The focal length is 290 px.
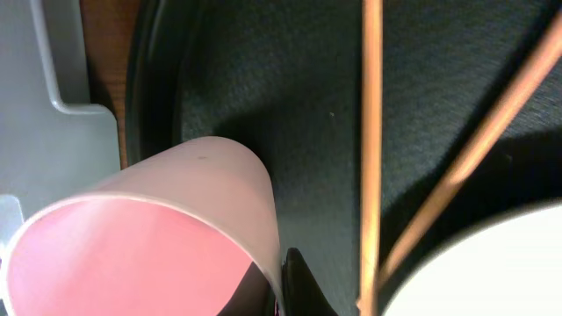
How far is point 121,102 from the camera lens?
171 mm

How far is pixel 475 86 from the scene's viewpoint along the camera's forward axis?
0.363 ft

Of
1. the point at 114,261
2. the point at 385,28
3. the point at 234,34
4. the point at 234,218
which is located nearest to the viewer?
the point at 234,218

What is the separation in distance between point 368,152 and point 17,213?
6.71 inches

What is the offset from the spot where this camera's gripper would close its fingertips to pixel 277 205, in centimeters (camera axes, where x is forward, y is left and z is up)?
(6.0, 0.0, 0.8)

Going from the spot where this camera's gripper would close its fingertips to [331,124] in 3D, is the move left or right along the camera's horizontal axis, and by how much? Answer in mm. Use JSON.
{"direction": "right", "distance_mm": 25}

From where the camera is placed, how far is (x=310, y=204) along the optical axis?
14.8 cm

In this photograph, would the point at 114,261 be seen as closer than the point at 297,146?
Yes

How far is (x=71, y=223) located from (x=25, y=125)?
0.274ft

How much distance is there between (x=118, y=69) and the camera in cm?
16.5

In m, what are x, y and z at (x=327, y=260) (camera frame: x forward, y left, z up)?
(0.154, -0.027, -0.056)

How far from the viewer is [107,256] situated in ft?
0.31

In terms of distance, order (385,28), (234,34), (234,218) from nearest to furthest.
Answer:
(234,218), (385,28), (234,34)

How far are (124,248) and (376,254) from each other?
108mm

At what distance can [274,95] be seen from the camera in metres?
0.14

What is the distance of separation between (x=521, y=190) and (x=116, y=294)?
0.16m

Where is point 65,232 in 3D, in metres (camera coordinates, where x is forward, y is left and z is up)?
(0.083, 0.062, -0.022)

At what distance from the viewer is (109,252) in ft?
0.31

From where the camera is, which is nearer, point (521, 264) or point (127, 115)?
point (521, 264)

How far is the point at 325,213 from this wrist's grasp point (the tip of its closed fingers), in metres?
0.06

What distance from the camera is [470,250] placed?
0.11 metres

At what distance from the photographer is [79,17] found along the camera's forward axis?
0.507 ft

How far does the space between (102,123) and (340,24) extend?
0.474ft

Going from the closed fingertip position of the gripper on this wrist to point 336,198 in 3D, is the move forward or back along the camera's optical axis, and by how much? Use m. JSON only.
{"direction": "forward", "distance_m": 0.048}

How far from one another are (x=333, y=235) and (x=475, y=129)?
0.08 metres

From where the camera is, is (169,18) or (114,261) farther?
(169,18)

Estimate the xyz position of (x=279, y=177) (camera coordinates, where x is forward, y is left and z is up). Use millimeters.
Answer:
(150, -1, -11)
